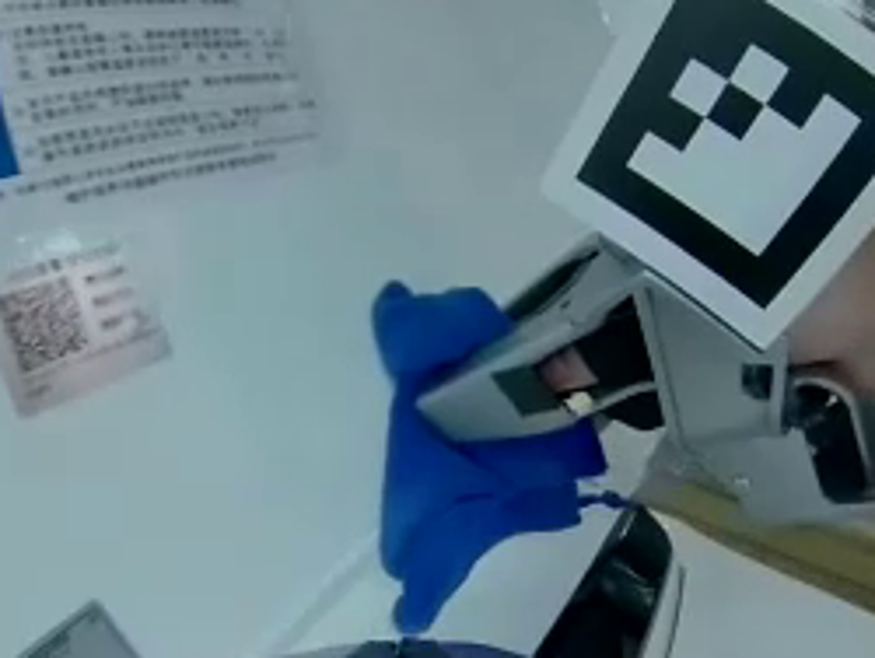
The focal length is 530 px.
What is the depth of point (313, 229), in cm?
19.9
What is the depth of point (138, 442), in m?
0.15
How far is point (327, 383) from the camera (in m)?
0.20
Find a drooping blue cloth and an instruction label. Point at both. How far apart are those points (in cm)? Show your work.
Drooping blue cloth: pixel (453, 505), depth: about 21.8 cm
Instruction label: pixel (96, 64), depth: about 13.9 cm
Difference in the image plane: about 19.2 cm
Depth difference = 21.8 - 13.9 = 7.9 cm
Distance = sqrt(difference in the image plane^2 + depth difference^2) = sqrt(19.2^2 + 7.9^2) = 20.8 cm
